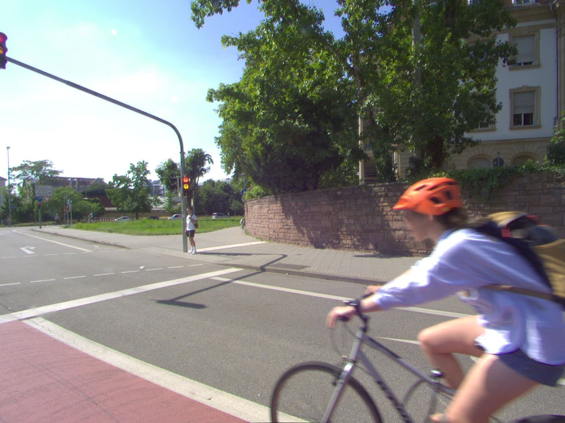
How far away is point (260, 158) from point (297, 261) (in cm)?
632

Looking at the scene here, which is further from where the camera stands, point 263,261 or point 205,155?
point 205,155

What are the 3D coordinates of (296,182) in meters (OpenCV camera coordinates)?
(0.63, -1.23, 15.38)

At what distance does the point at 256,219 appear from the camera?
68.2 feet

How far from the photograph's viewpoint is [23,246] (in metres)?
17.8

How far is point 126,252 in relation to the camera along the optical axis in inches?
599

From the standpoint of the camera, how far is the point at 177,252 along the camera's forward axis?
49.4 feet

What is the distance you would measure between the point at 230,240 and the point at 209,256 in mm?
6241

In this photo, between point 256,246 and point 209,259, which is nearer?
point 209,259

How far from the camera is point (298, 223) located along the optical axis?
1570 cm

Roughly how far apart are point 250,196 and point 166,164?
118ft

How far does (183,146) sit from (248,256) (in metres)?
5.63

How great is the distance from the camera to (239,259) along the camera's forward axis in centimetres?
1224

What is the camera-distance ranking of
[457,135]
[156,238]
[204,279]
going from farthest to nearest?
[156,238], [457,135], [204,279]

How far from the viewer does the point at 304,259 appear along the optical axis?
444 inches

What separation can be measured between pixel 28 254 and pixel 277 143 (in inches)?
438

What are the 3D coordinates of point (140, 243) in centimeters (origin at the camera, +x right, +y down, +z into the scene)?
(-757, 165, 1845)

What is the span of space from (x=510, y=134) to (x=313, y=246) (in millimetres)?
20836

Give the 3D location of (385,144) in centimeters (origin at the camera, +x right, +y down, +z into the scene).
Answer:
(338, -212, 1150)

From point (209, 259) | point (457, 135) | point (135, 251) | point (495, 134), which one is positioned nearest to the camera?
point (209, 259)

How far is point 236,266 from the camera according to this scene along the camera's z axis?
10.9 m

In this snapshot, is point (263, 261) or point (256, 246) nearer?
point (263, 261)

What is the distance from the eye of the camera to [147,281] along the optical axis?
8.27m
